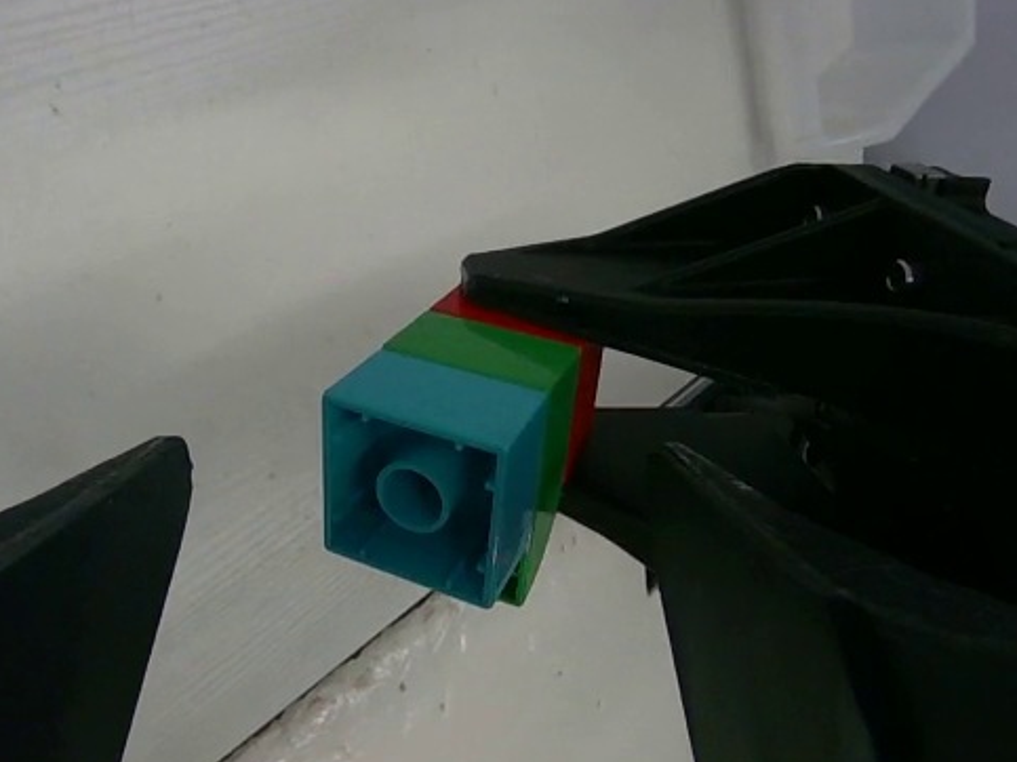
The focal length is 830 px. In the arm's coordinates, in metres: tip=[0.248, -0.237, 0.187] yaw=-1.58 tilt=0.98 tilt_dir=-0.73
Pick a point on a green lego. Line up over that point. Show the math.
Green lego: pixel (485, 350)
Going straight down, the gripper lands at: (411, 457)
Offset right in the picture ≈ 0.008 m
Offset up in the picture ≈ 0.020 m
Picture right, in the arm's axes = (cos(yaw), sin(yaw)) = (cos(-1.58), sin(-1.58)) = (-0.009, -1.000)
Picture up, in the arm's axes = (-sin(yaw), cos(yaw)) = (1.000, -0.009)
Move = offset right × picture right + offset up × picture up = 0.008 × (-0.009, -1.000) + 0.020 × (1.000, -0.009) = (0.020, -0.008) m
New position = tip + move = (0.248, -0.237) + (0.020, -0.008) = (0.268, -0.245) m
Distance to move = √(0.020² + (-0.008)²) = 0.022 m
Lined up to begin with (within 0.02 m)? 0.022 ≥ 0.02, so no
